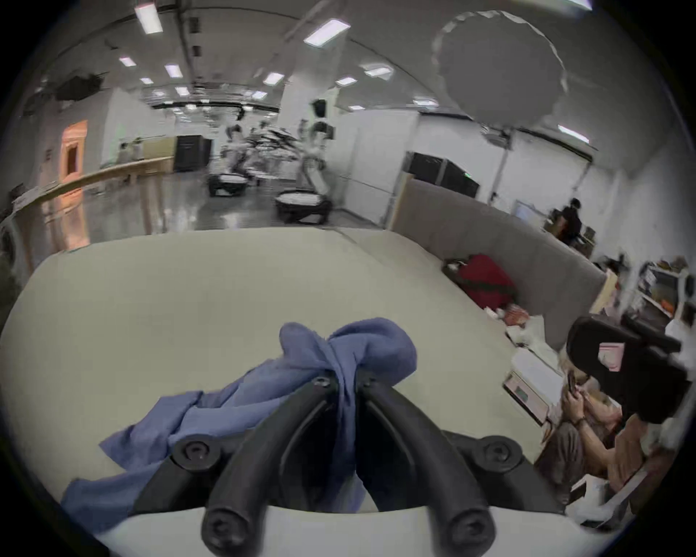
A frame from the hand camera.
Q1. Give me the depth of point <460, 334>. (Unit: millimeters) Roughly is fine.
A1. Around 502 mm.

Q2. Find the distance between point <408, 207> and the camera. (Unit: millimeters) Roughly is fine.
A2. Around 1094 mm.

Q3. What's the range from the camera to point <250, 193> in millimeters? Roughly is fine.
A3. Around 3212 mm.

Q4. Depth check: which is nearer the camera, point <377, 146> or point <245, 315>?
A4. Point <245, 315>.

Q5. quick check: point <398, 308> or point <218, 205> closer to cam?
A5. Point <398, 308>.

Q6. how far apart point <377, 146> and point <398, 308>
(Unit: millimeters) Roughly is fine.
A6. Around 2829 mm.

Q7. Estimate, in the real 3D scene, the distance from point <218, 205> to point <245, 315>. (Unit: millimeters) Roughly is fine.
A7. Around 3029 mm.

